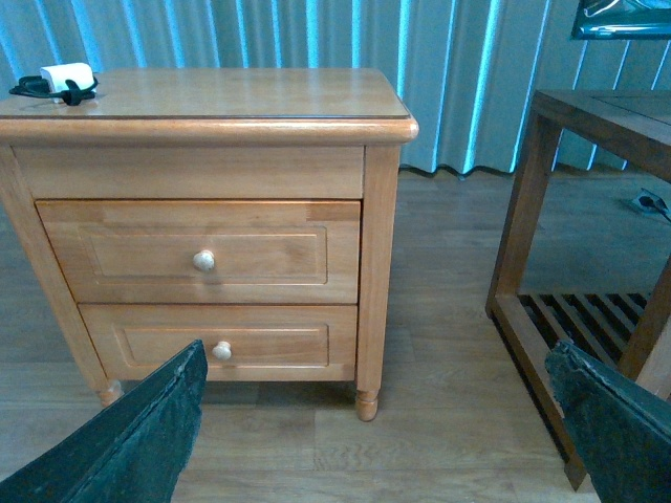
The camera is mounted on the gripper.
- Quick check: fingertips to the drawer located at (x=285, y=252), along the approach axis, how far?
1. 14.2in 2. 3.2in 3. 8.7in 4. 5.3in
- 1. 14.2in
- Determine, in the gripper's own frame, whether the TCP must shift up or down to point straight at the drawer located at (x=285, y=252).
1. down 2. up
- 1. down
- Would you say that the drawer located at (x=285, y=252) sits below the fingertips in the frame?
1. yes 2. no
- 2. no
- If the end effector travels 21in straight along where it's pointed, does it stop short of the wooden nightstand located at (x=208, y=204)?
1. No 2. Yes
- 1. No
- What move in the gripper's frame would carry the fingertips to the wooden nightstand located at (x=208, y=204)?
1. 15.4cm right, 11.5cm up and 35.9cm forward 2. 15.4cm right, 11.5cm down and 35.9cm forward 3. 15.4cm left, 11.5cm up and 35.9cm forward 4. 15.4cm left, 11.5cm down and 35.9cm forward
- 4. 15.4cm left, 11.5cm down and 35.9cm forward
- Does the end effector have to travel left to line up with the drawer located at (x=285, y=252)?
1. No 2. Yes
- 2. Yes
